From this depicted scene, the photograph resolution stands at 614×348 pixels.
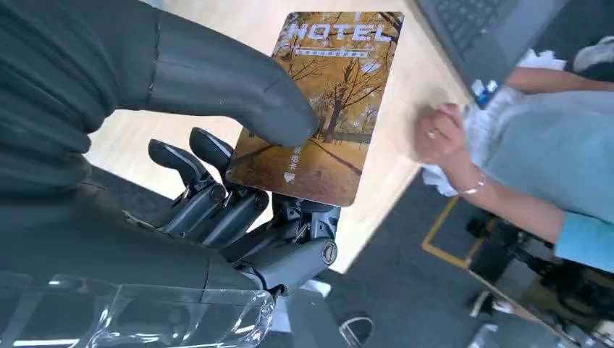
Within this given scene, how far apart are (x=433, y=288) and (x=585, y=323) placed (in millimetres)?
798

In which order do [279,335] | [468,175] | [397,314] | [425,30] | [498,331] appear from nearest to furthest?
[425,30]
[468,175]
[279,335]
[397,314]
[498,331]

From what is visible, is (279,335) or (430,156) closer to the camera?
(430,156)

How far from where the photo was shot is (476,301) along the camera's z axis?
257.0 centimetres

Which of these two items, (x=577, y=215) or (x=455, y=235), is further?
(x=455, y=235)

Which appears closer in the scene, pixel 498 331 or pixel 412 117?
pixel 412 117

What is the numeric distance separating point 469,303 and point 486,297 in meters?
0.145

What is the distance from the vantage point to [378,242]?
5.572 feet

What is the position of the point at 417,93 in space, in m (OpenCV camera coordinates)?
(0.164, -0.124, 0.467)

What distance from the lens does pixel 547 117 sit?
70.1 cm

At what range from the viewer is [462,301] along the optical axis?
2.475m

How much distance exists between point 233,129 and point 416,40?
0.278m

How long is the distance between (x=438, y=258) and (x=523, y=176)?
145.9 centimetres

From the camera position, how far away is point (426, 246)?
1929 millimetres

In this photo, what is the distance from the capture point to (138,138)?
0.314m

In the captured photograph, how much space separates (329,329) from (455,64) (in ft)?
4.078

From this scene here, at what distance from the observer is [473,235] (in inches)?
82.44

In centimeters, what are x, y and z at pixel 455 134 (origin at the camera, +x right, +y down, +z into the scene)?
(21.1, -6.0, 44.6)

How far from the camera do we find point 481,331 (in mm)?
2816

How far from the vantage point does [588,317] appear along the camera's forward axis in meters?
1.583

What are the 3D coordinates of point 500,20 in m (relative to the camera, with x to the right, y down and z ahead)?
(0.288, -0.232, 0.462)

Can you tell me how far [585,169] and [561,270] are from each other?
4.563ft

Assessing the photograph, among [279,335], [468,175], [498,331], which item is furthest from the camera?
[498,331]
